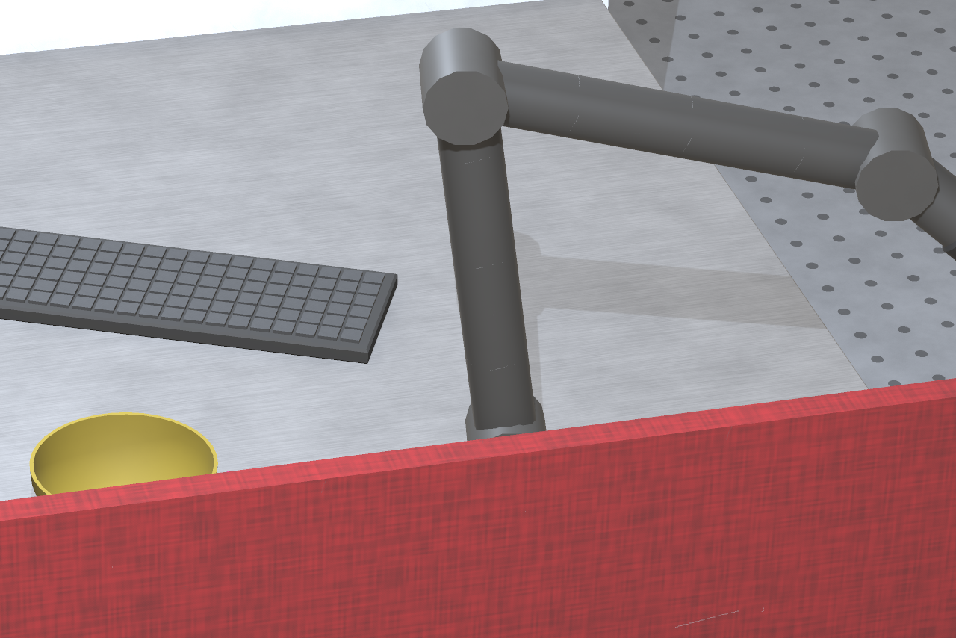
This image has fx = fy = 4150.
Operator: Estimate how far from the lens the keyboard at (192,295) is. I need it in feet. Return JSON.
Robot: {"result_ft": 11.4}
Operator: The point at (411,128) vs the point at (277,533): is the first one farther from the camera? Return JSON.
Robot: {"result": true}
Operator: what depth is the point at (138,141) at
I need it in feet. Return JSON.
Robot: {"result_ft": 12.3}
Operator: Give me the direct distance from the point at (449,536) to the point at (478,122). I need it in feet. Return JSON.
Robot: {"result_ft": 1.9}
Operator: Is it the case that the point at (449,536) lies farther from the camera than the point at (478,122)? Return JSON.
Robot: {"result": false}
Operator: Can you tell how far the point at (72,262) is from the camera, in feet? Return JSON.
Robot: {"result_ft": 11.6}
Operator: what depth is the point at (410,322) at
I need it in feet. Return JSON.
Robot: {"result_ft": 11.5}
